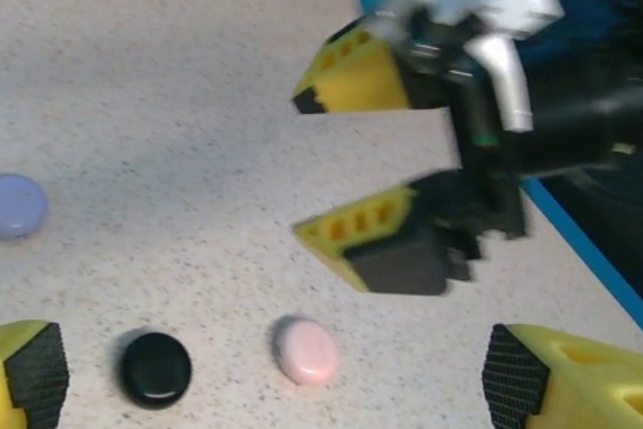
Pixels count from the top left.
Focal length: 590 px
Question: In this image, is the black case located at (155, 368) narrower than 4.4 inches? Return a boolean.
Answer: True

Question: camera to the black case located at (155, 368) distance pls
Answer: 14.8 inches

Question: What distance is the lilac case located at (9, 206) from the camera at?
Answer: 16.2 inches

